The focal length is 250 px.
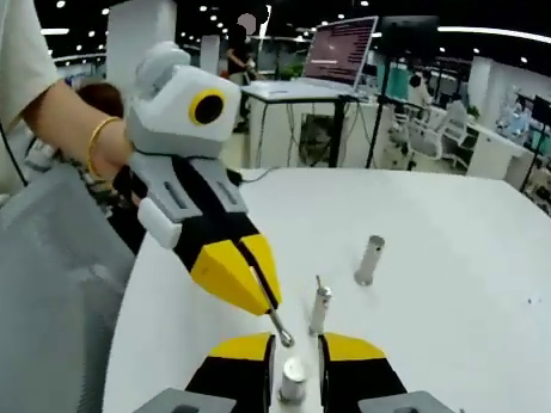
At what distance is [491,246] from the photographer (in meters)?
0.356

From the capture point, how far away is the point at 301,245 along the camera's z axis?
354 millimetres

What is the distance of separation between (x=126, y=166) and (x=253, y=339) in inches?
6.68

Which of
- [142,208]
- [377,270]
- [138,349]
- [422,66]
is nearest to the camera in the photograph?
[142,208]

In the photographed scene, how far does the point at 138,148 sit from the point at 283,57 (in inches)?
226.86

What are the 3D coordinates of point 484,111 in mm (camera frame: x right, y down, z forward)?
(4609, -2259, 3935)

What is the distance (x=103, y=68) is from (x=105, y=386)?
533.5cm

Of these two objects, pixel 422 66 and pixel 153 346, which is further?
pixel 422 66

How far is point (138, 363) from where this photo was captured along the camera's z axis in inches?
7.27

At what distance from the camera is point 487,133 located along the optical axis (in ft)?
7.850

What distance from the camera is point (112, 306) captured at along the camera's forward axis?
0.249 metres

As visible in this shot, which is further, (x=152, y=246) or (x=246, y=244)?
(x=152, y=246)

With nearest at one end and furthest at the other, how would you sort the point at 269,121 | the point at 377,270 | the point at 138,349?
the point at 138,349
the point at 377,270
the point at 269,121

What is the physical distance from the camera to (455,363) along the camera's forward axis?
0.590 ft

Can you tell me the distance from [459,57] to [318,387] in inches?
271.53

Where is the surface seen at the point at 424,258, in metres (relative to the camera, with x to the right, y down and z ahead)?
(0.227, 0.076, 0.332)

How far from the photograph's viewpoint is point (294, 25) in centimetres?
456.8

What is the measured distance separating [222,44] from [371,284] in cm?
592.3

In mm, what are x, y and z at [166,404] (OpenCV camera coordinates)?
(-30, 50, 46)

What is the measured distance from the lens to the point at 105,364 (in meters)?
0.194

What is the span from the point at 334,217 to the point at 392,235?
103 mm

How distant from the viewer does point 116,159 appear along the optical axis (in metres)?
0.177

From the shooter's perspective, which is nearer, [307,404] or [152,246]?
[307,404]
